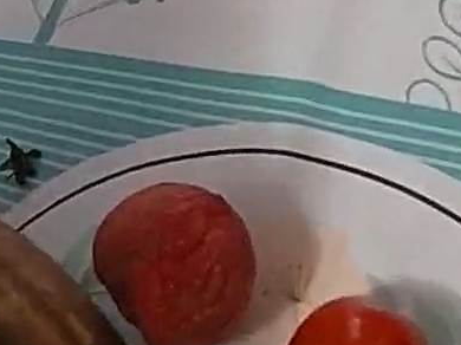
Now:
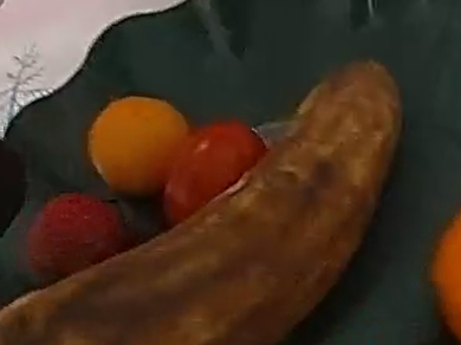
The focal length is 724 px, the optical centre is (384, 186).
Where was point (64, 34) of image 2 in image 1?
out of view
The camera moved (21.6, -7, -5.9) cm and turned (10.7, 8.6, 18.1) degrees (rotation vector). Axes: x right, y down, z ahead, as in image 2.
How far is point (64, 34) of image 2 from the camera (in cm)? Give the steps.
In image 1: out of view, so can't triangulate
Depth ≈ 28.0 cm
